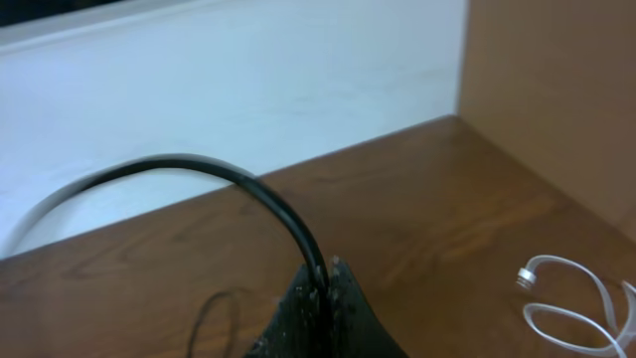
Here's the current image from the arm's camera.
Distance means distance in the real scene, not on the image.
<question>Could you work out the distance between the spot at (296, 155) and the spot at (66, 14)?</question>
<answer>Straight line: 46.3 centimetres.</answer>
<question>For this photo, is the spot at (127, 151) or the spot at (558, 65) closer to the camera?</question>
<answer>Closer: the spot at (558, 65)</answer>
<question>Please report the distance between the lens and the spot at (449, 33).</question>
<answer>67.1 centimetres.</answer>
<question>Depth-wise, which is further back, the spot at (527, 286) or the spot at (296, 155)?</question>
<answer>The spot at (296, 155), it's more distant.</answer>
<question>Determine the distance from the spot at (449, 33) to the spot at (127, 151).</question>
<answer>Roughly 68.4 centimetres in a straight line.</answer>
